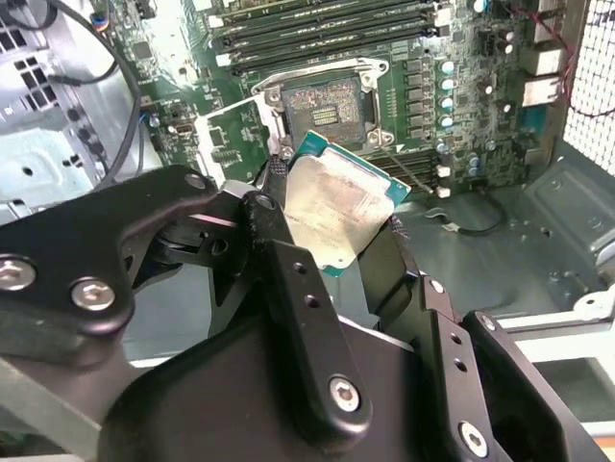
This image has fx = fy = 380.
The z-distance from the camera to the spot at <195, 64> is 11 inches.
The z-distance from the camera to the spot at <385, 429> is 3 inches.
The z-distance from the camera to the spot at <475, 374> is 3 inches.
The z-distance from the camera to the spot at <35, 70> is 11 inches.
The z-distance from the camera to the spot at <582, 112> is 9 inches.
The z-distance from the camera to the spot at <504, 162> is 12 inches.
